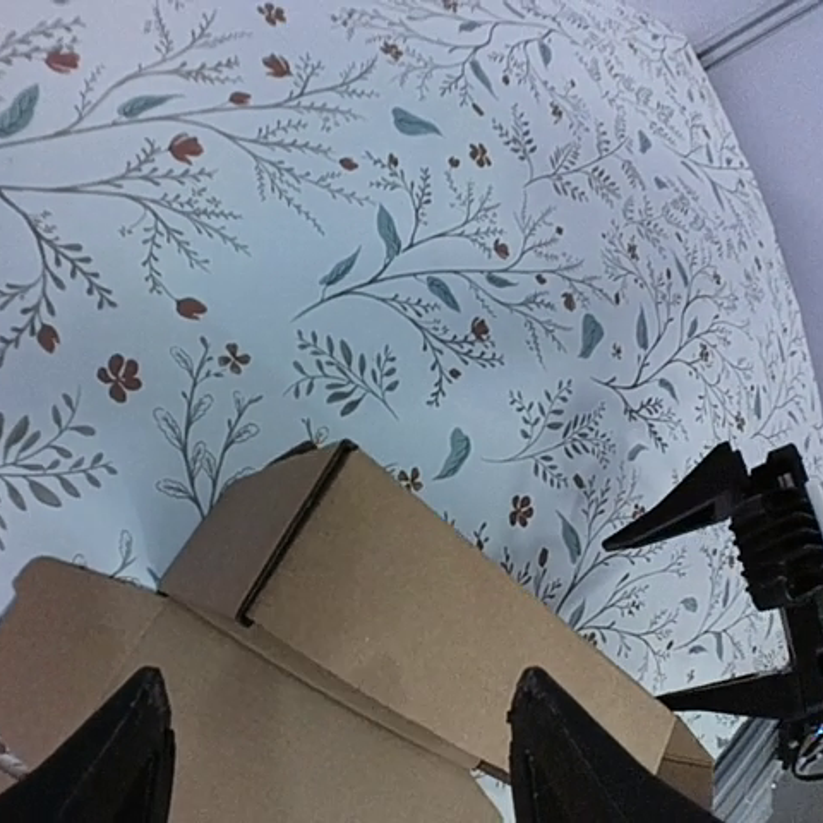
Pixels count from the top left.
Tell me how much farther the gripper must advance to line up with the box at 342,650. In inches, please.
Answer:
1.2 inches or so.
